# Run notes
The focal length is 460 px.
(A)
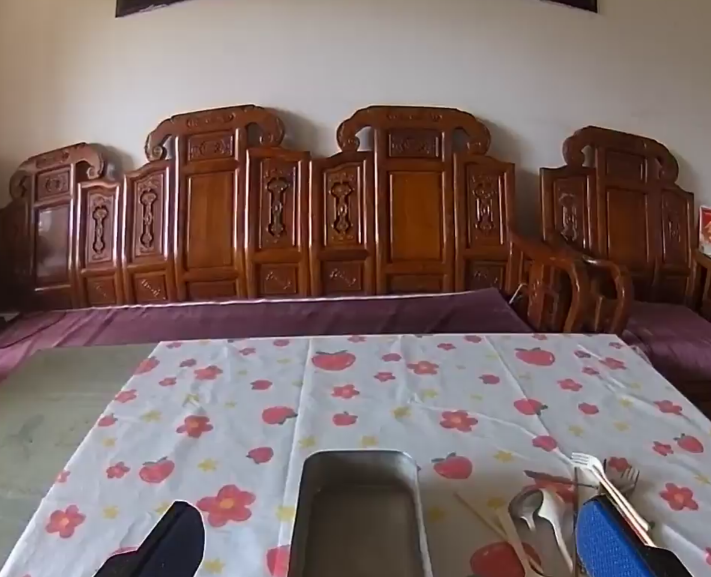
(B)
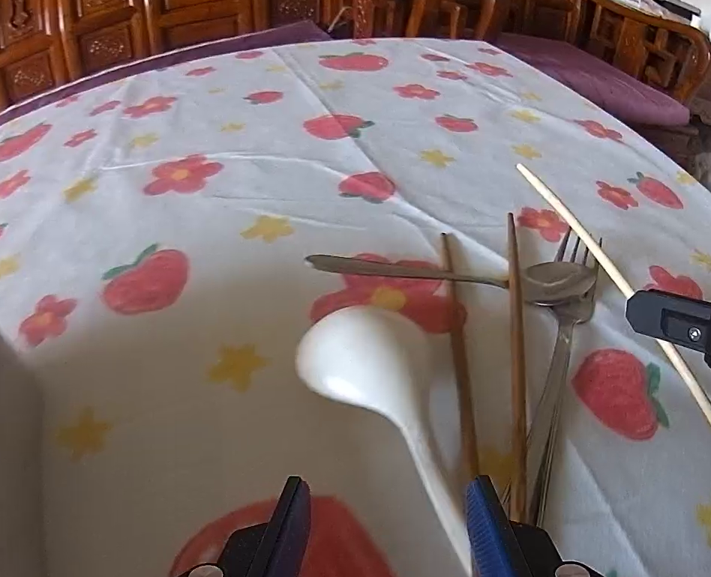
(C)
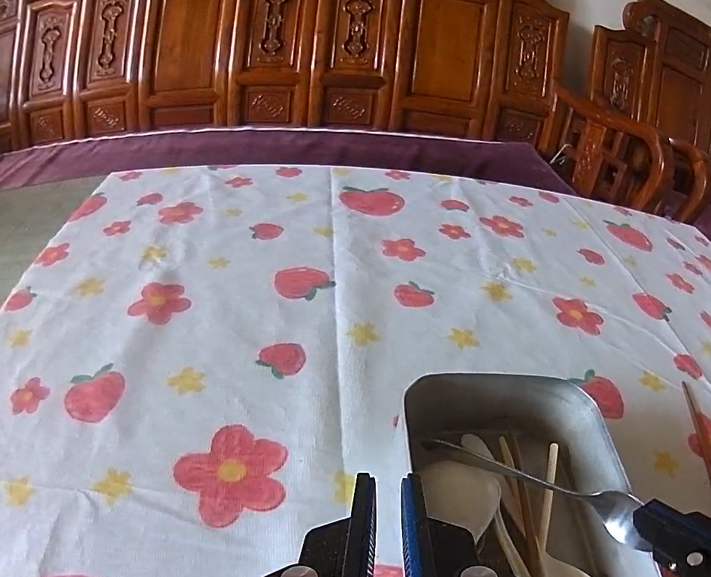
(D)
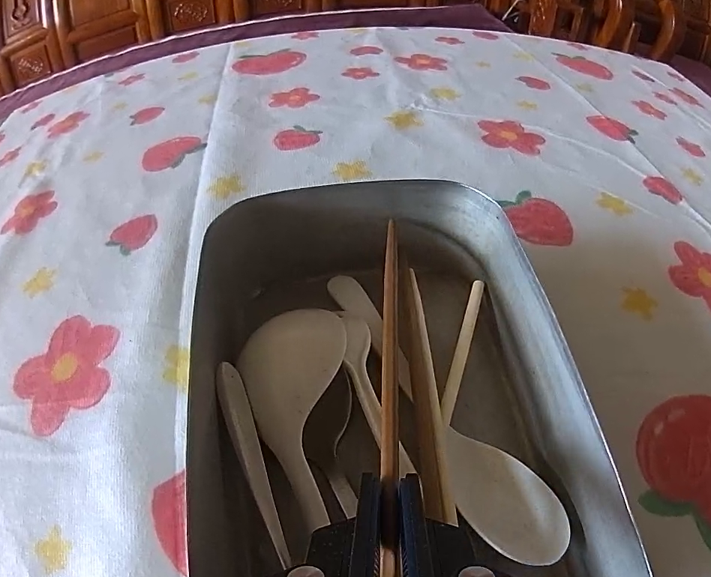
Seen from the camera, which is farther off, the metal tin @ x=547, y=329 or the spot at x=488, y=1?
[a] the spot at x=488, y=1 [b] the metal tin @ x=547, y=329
[a] the spot at x=488, y=1
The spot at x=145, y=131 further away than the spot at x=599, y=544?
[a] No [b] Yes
[b] Yes
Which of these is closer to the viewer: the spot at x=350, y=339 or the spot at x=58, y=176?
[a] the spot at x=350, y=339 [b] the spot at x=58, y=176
[a] the spot at x=350, y=339
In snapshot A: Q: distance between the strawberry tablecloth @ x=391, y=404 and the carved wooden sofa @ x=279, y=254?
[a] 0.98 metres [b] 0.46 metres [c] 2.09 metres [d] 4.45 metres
[a] 0.98 metres
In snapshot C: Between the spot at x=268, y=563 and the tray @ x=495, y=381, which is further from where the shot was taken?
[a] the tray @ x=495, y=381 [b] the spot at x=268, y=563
[a] the tray @ x=495, y=381
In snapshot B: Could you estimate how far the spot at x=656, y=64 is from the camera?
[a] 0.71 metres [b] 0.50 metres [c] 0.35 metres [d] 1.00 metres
[d] 1.00 metres
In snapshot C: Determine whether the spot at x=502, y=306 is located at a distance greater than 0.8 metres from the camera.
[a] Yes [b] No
[b] No
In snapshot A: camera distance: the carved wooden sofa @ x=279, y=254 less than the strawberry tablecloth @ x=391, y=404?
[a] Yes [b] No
[b] No
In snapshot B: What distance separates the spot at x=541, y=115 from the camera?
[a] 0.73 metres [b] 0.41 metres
[b] 0.41 metres
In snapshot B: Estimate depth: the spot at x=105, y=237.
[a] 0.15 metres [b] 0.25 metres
[b] 0.25 metres
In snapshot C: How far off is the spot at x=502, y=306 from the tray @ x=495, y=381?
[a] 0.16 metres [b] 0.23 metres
[a] 0.16 metres
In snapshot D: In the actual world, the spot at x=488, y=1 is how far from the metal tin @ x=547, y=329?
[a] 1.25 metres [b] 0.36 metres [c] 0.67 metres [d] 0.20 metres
[a] 1.25 metres
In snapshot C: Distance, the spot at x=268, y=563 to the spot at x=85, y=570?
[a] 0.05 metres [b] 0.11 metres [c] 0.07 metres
[b] 0.11 metres
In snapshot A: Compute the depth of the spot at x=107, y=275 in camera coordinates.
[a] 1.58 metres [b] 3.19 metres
[a] 1.58 metres
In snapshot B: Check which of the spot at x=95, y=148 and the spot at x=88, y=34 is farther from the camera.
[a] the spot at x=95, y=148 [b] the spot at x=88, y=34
[b] the spot at x=88, y=34
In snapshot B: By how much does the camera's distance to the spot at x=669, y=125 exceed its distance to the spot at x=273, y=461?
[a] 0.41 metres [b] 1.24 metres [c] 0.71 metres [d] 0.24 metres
[c] 0.71 metres
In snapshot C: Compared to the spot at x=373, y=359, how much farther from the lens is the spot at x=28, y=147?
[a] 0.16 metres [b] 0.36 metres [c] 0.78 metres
[c] 0.78 metres
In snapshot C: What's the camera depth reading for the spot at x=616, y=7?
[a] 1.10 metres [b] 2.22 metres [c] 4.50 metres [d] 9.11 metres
[a] 1.10 metres
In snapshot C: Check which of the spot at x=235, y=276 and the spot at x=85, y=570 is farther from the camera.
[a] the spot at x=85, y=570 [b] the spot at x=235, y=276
[b] the spot at x=235, y=276
